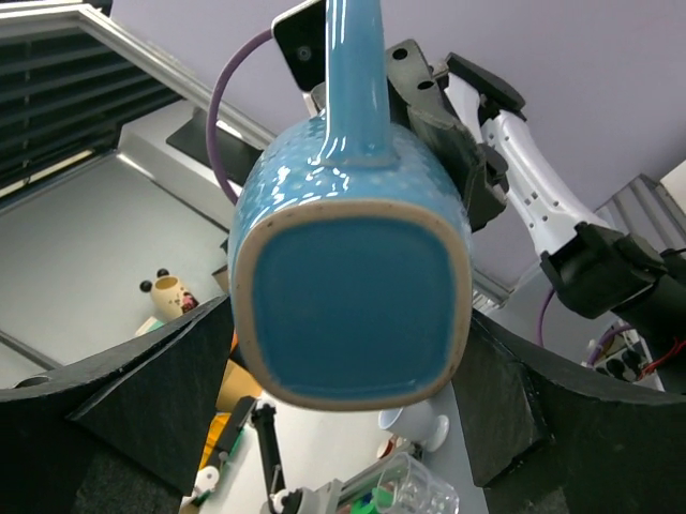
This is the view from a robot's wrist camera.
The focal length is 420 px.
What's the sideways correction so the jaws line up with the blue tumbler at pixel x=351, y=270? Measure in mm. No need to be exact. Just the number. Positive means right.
5
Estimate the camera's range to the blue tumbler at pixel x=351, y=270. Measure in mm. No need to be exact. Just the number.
87
